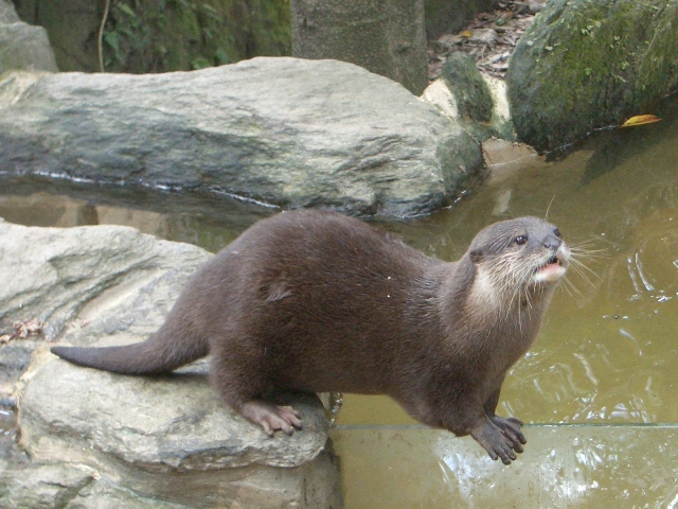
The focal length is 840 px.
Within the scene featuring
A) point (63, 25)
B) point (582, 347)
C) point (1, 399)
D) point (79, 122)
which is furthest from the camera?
point (63, 25)

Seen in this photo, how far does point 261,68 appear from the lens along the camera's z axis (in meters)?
4.46

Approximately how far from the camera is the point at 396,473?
2.37 metres

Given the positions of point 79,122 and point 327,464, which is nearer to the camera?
point 327,464

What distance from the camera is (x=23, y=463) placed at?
214 centimetres

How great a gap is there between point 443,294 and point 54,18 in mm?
4516

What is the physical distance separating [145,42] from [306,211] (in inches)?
166

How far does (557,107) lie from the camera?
4.47 meters

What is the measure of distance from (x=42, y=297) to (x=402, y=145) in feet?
6.12

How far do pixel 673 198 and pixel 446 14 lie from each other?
10.8ft

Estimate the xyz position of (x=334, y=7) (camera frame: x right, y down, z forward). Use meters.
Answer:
(-0.03, -1.42, 4.87)

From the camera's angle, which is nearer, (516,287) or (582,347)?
(516,287)

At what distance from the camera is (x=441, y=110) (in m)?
4.31

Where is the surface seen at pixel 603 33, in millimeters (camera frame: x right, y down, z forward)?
(1417, -1184, 4512)

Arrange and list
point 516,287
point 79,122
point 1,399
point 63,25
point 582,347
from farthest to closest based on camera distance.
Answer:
point 63,25, point 79,122, point 582,347, point 1,399, point 516,287

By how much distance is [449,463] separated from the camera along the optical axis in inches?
94.7

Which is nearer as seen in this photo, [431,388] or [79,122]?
[431,388]

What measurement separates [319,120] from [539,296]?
2163 mm

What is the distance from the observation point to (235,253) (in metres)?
2.11

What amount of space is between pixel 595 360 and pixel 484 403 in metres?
0.66

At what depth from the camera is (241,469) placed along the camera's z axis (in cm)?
205

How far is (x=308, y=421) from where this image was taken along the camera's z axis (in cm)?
214

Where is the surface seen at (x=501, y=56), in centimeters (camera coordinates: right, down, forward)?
(114, -139, 590)
